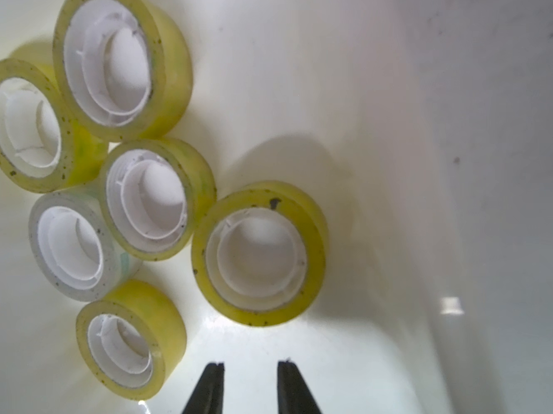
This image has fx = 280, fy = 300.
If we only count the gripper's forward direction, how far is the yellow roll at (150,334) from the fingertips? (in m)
0.021 m
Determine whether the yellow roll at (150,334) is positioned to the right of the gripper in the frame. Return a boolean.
false
